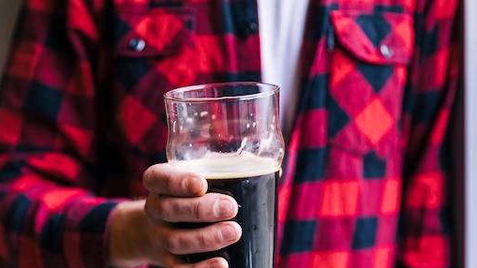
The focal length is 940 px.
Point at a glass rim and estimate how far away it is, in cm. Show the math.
Location: (223, 97)
Edge pixels: (163, 96), (278, 88)
Apparent size = sqrt((278 - 163)^2 + (96 - 88)^2) = 115 px
Actual size: about 8.1 cm
Distance from the camera = focal length * actual size / apparent size = 940 * 8.1 / 115 = 66.2 cm
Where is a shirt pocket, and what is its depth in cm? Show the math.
Location: (149, 67)
Edge pixels: (138, 149), (160, 7)
Apparent size = sqrt((160 - 138)^2 + (149 - 7)^2) = 144 px
Actual size: about 13.0 cm
Distance from the camera = focal length * actual size / apparent size = 940 * 13.0 / 144 = 84.9 cm
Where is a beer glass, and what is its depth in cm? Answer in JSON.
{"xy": [233, 171], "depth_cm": 64.8}
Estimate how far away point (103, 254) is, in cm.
80.0
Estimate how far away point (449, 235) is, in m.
0.92
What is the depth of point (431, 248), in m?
0.93
